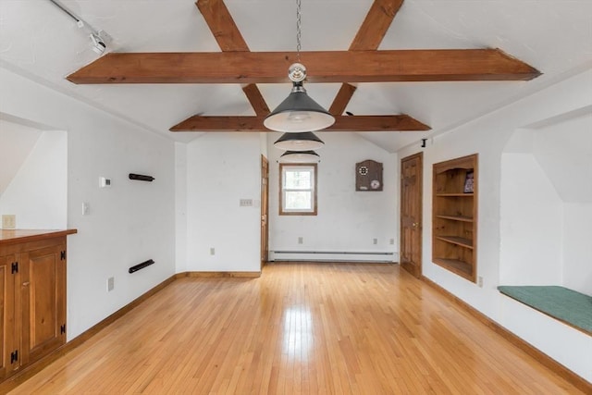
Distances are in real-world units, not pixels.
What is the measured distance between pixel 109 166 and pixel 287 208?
3.72 meters

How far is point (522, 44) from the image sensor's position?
7.04ft

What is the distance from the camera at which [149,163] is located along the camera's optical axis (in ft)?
13.8

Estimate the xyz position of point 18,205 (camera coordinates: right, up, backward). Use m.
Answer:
(-2.51, -0.08, -2.67)

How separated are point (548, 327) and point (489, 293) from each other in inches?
30.0

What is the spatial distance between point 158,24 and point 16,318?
2.51 m

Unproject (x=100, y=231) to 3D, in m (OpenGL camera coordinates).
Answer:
(-2.09, -0.37, -3.16)

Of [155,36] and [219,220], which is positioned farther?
[219,220]

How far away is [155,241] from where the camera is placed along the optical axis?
438cm

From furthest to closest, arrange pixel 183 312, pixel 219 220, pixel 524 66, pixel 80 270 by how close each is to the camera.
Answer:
pixel 219 220 → pixel 183 312 → pixel 80 270 → pixel 524 66

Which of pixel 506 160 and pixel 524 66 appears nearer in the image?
pixel 524 66

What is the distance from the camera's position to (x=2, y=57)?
6.52 feet

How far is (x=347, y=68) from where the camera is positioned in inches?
94.1

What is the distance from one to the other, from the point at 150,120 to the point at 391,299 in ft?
13.1

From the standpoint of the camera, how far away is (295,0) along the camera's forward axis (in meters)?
2.54

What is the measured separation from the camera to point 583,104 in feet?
7.18

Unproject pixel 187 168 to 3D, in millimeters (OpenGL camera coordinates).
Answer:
(-1917, 506, -5203)

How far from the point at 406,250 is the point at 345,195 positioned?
1.64 metres

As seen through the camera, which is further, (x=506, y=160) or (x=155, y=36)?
(x=506, y=160)

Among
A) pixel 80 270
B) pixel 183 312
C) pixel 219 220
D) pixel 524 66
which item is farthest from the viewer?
pixel 219 220

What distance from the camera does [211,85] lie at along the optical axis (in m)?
3.78

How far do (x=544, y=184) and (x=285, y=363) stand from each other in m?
3.10

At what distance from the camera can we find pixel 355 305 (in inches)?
151
